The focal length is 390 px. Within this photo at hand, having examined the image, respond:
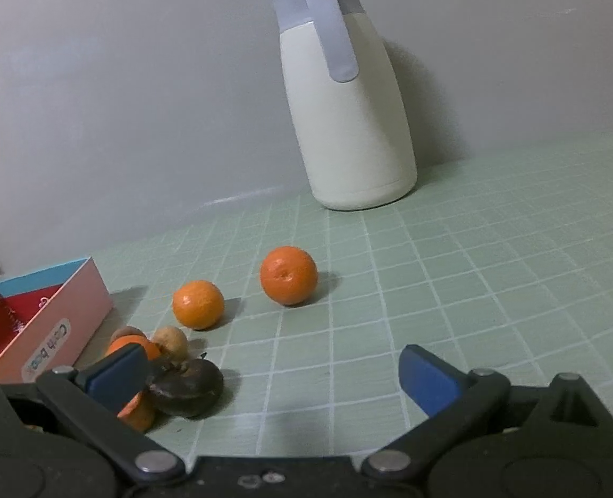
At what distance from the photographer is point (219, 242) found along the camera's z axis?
45.6 centimetres

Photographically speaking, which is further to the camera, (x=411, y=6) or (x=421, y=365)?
(x=411, y=6)

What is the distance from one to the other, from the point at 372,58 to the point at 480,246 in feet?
0.713

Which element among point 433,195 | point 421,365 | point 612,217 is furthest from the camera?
point 433,195

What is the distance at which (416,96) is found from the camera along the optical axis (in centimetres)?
49.1

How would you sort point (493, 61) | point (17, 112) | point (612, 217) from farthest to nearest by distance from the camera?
1. point (17, 112)
2. point (493, 61)
3. point (612, 217)

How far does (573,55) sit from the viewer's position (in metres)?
0.434

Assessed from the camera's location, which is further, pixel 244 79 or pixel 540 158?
pixel 244 79

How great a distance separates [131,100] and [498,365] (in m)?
0.568

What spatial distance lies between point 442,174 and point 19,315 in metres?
0.545

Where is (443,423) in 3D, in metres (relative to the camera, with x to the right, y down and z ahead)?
(0.027, 0.034, 0.069)

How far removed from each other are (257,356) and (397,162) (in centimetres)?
26.7

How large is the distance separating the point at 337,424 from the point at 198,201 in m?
0.463

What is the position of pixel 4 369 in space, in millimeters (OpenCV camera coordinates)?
(-204, 82, 203)

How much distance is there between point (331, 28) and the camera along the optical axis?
1.034ft

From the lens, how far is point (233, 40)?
1.571 ft

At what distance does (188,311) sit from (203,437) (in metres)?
0.109

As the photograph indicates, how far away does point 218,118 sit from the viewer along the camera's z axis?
526 millimetres

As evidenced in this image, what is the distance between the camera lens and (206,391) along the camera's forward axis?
205 millimetres

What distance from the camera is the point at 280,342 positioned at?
25.7cm

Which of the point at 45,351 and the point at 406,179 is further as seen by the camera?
the point at 406,179

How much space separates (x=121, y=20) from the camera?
47.0 centimetres

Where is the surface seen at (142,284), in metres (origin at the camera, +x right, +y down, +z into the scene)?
(-0.176, 0.038, 0.400)
